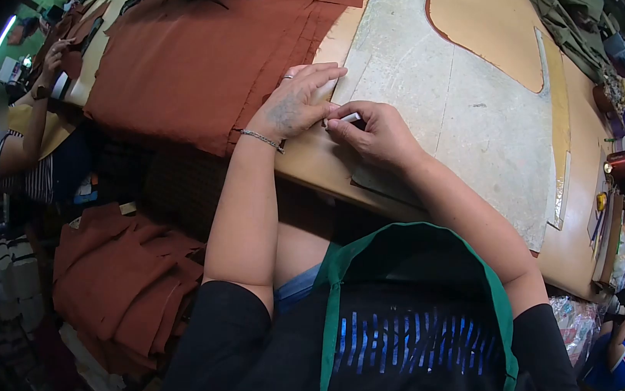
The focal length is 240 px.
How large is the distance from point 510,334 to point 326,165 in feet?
0.913

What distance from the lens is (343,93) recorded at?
0.293m

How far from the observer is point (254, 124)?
0.819 feet

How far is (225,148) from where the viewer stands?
11.87 inches

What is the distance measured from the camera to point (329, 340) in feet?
0.485

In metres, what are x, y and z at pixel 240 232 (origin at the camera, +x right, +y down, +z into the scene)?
(-0.078, 0.040, 0.246)

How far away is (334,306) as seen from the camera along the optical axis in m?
0.176

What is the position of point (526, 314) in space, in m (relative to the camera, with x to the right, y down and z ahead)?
(0.218, 0.120, 0.143)

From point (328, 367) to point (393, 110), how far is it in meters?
0.238

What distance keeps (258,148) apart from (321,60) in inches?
6.63

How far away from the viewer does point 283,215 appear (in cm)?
168.6

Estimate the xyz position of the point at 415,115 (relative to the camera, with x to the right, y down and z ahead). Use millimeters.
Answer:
(136, -109, 284)

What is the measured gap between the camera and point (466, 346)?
5.21 inches

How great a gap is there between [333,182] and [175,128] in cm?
24.7

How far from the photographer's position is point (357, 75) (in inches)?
11.43

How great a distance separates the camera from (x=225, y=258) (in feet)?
0.800
